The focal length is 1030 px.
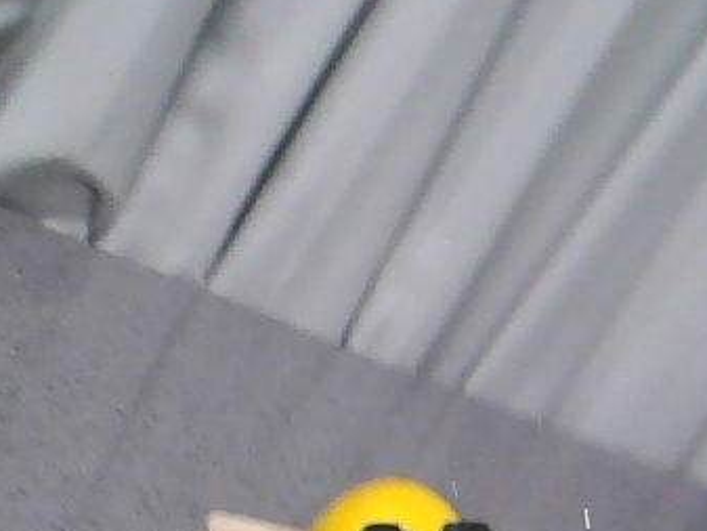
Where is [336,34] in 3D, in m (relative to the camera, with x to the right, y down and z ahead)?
(-0.011, -0.161, 0.731)

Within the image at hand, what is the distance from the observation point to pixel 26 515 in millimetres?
444

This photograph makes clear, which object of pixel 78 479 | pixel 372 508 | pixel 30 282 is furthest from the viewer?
pixel 30 282

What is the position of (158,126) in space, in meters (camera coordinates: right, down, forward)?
(-0.138, -0.098, 0.753)

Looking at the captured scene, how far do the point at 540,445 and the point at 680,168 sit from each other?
0.26 metres

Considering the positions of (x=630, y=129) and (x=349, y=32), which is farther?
(x=630, y=129)

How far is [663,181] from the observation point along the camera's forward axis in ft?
2.72

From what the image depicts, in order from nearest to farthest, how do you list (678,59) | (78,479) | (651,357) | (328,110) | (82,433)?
(78,479), (82,433), (328,110), (678,59), (651,357)

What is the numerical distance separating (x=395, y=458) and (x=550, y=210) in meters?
0.26

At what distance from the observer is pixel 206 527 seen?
1.550 feet

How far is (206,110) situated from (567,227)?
30.2cm

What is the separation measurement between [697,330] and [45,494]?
0.62 m

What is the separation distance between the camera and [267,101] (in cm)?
73.9

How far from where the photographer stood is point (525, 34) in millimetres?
787

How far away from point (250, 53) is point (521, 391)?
362 mm

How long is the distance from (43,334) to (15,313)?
0.071 feet

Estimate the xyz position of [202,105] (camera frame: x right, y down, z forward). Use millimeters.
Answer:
(-107, -113, 751)

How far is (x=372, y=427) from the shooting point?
0.72 m

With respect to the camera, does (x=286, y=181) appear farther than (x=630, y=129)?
No

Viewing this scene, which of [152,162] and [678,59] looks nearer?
[152,162]

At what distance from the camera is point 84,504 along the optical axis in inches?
18.62

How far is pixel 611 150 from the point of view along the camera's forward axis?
826 millimetres

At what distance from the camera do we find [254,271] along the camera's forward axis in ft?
2.59
